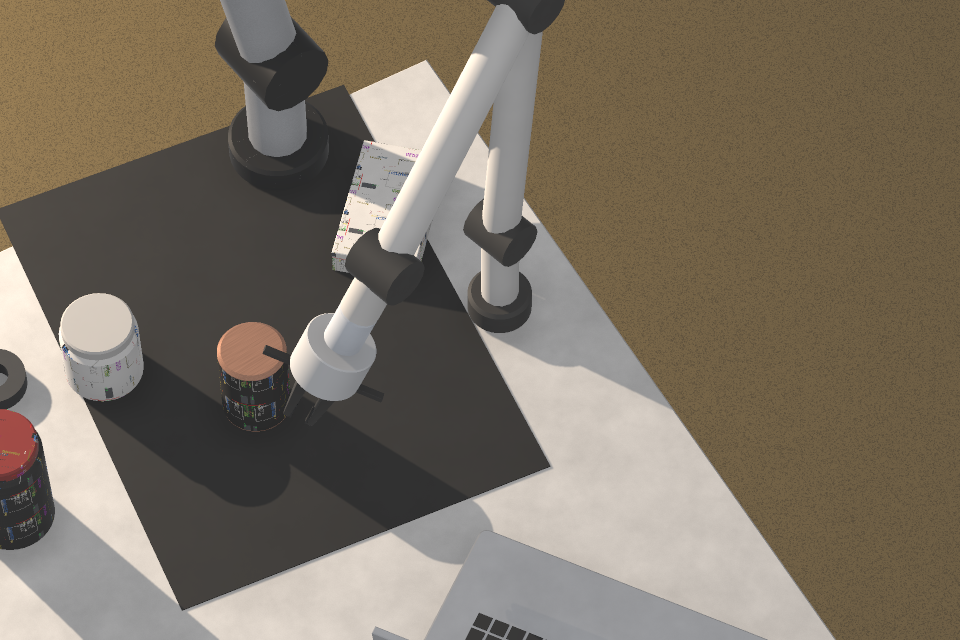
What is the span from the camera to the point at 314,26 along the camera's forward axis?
5.06 meters

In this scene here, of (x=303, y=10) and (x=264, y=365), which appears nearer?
(x=264, y=365)

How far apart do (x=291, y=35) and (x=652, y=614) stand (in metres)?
0.73

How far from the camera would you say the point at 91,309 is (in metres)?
3.82

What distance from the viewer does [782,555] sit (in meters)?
4.59

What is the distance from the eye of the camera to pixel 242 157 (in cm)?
400.3

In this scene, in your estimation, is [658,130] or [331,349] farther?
[658,130]

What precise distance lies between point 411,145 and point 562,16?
1.06 meters

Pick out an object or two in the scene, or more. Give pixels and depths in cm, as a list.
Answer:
- jar [100,347]: 379.1 cm

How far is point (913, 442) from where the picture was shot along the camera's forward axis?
15.358 feet

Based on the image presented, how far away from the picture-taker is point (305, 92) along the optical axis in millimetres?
3907

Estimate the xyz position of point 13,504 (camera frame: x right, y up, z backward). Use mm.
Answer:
(-481, -190, -3686)

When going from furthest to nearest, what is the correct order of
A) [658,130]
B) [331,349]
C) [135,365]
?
[658,130] > [135,365] > [331,349]

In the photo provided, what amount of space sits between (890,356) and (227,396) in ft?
4.11

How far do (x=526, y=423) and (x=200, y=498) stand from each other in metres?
0.36

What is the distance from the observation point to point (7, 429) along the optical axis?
3672 millimetres

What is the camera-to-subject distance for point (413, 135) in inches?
160.04

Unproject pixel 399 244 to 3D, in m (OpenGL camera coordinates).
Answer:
(-0.079, 0.074, -3.519)
